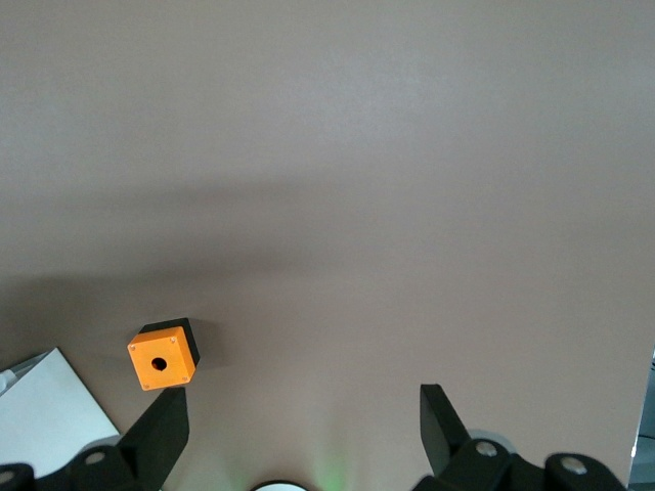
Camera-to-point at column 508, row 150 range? The point at column 508, row 150 has a depth from the camera of 57.9 cm.
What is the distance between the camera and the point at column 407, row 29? From the lens, the point at column 407, row 29 is about 52.7 cm away.
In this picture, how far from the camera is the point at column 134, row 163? The camera sees the point at column 134, row 163 at a depth of 55.4 cm.
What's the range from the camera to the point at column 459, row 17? The z-distance from the camera to the point at column 459, row 17 is 52.6 cm.
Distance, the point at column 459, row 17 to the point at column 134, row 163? The point at column 134, row 163 lies at a distance from the point at column 459, row 17 of about 48.7 cm.
